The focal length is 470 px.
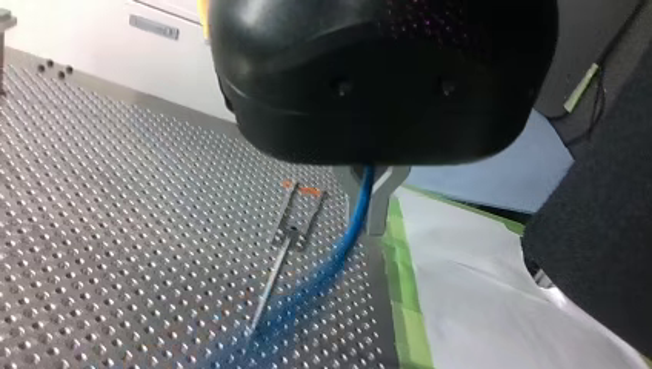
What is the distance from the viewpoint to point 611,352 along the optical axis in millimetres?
669

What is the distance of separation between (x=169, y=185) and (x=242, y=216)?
3.89 inches

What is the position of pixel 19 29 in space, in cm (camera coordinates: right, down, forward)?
(-77.1, -41.8, 115.1)

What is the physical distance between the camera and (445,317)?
1.902 ft

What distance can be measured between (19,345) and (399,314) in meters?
0.370

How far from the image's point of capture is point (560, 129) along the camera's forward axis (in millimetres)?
1216

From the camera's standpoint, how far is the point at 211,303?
1.482 feet

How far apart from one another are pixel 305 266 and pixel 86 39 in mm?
976

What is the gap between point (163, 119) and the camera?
2.417 ft

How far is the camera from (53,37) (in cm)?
116.8

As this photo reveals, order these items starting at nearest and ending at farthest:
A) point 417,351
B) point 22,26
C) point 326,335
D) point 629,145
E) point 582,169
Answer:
point 326,335
point 417,351
point 629,145
point 582,169
point 22,26

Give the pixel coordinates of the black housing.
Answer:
(385, 79)

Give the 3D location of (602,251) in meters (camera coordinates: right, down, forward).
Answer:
(0.421, 0.081, 0.729)

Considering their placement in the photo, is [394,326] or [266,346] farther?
[394,326]

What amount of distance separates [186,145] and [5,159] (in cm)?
23.2

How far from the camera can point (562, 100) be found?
121.9 cm

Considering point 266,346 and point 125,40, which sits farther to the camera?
point 125,40

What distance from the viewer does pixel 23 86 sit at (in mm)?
661
